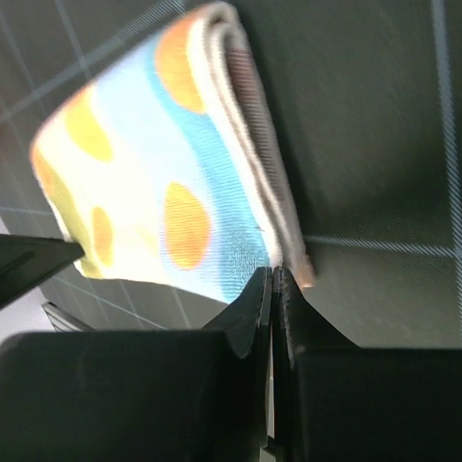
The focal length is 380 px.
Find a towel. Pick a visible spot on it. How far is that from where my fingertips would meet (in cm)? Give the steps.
Where the fingertips would meet: pixel (272, 276), depth ≈ 14.9 cm
Towel: pixel (154, 183), depth ≈ 20.0 cm
Ahead = object depth - fingertip depth = 20.0 - 14.9 = 5.1 cm
Right of the fingertips ≈ -6.4 cm
Down from the fingertips ≈ -4.3 cm
Total distance = √(ahead² + right² + down²) = √(5.1² + (-6.4)² + (-4.3)²) = 9.2 cm
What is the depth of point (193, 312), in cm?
28.4
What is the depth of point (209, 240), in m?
0.186
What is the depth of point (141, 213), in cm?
22.5
